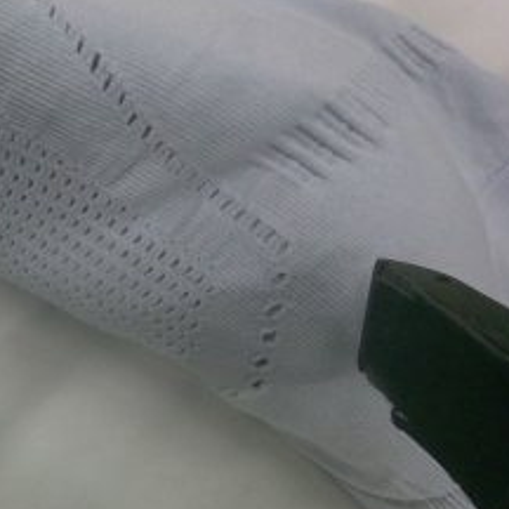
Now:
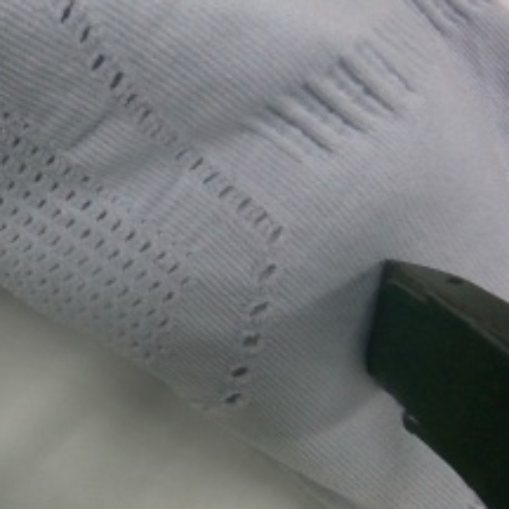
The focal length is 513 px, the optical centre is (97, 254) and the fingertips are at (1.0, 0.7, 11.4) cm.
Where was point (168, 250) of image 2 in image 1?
[194, 265]
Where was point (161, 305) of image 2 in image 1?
[190, 310]
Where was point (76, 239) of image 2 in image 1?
[116, 259]
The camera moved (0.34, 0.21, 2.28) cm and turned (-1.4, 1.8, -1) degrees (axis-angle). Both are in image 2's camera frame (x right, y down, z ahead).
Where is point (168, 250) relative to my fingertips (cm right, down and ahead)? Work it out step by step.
In image 1: (194, 265)
Lens distortion: small
With the camera's turn undone = (194, 265) rotated by (1.4, -1.8, 1) degrees = (177, 254)
Parallax in x = 177 - 168 = 9 px, too small to triangulate
Estimated depth ≈ 8.3 cm
Right of the camera = (x - centre x) × depth / focal length = (168 - 97) × 8.3 / 513 = 1.1 cm
Down from the camera = (y - centre y) × depth / focal length = (250 - 254) × 8.3 / 513 = -0.1 cm
Offset = (right, down, depth) - fingertips = (1.1, -0.1, 8.3) - (1.0, 0.7, 11.4) = (0.1, -0.8, -3.1) cm
If I closed now, would that point be between the fingertips? maybe
